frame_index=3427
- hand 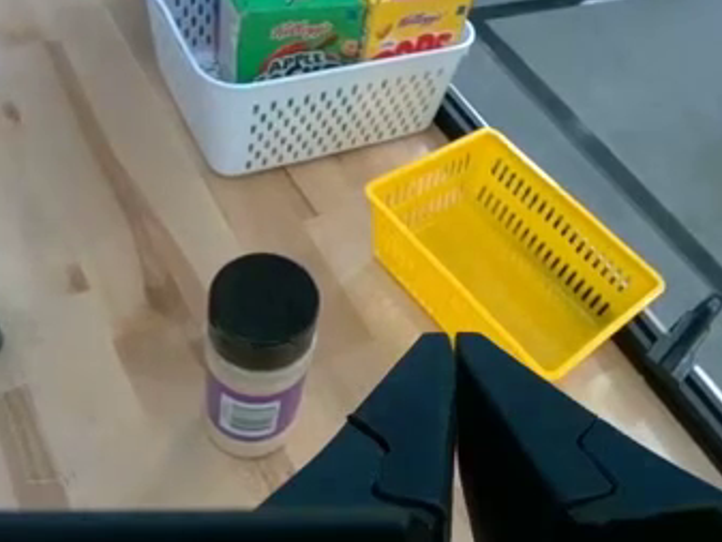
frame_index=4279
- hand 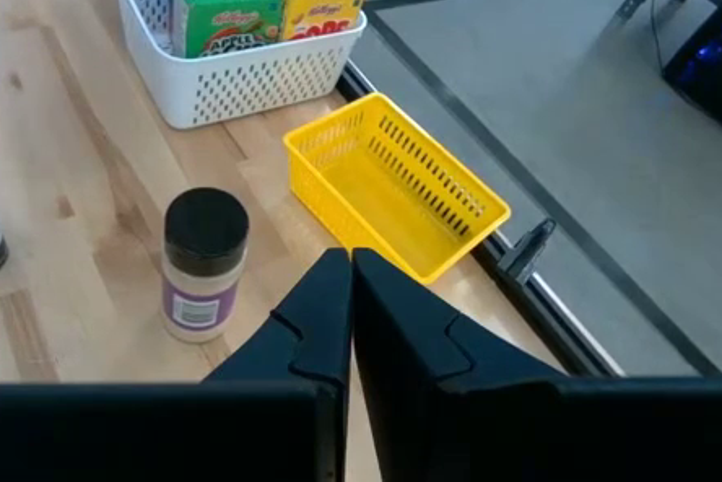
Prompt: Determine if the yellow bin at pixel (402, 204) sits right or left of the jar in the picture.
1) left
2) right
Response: 2) right

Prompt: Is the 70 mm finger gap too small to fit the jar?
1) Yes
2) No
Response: 2) No

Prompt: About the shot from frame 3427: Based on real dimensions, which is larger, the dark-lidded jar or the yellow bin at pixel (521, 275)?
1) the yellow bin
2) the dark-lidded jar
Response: 1) the yellow bin

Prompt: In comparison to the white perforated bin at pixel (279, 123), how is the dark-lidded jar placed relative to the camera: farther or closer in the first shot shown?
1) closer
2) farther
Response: 1) closer

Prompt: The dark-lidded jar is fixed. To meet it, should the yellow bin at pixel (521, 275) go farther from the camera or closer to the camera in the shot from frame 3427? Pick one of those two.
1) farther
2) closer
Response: 2) closer

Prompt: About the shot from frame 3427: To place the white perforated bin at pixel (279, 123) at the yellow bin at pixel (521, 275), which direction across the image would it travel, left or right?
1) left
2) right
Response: 2) right

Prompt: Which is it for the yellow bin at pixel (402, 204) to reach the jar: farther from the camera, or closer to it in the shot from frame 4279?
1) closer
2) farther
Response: 1) closer

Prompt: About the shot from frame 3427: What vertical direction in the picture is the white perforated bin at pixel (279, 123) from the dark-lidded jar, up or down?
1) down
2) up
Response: 2) up

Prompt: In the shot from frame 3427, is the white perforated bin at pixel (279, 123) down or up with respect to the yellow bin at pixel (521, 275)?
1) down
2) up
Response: 2) up

